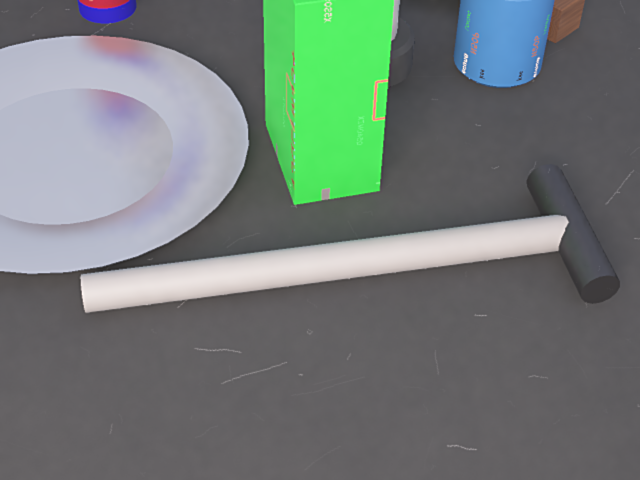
Query: Quick one: depth of pixel (133,473)? Reply in plain English.
Result: Somewhere near 63.2 cm.
Query: Camera-wise, pixel (554,12) or pixel (64,266), which is closer? Reply in plain English.
Result: Pixel (64,266) sits closer.
Query: dist the hammer located at (377,256) to pixel (64,266)? Reply in plain English.
Result: Around 20.5 cm, point to point.
